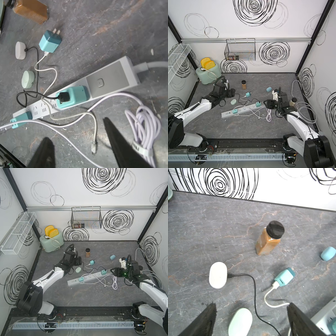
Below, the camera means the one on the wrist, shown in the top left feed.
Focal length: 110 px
Which way is the teal charger at column 70, row 96, left or right of the gripper jaws? Answer: Left.
Where does the white power strip at column 107, row 79 sit, left or right, with respect to the gripper? Answer: Right.
How far does the hand have to reach forward to get level with the white power strip at column 107, row 79? Answer: 0.106 m.
Along the approach direction, how far is the teal charger at column 70, row 96 past the fingertips? Answer: 0.094 m.
